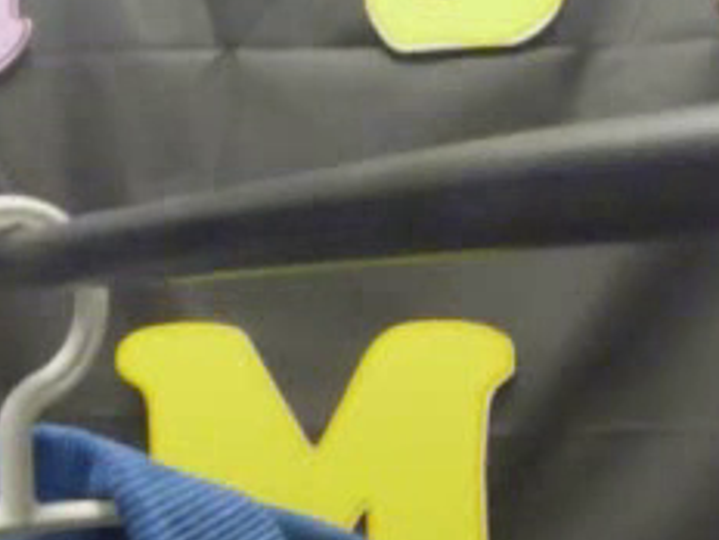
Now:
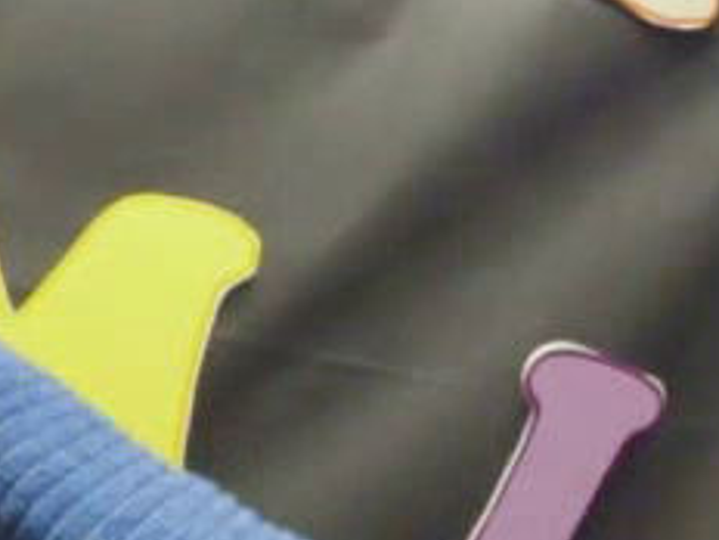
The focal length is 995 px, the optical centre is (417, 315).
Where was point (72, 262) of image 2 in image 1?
[353, 397]
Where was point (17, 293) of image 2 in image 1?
[311, 432]
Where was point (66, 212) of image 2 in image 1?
[337, 355]
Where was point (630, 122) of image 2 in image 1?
out of view
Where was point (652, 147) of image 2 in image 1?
out of view
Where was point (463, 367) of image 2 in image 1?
out of view
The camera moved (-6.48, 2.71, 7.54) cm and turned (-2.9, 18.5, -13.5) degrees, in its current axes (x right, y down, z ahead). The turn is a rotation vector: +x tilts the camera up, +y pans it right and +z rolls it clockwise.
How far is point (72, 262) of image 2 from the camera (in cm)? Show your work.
In image 1: (353, 397)
Lens distortion: too large to triangulate
Depth ~ 68.8 cm
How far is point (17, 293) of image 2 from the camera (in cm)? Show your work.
In image 1: (311, 432)
Lens distortion: too large to triangulate
Depth ~ 68.7 cm
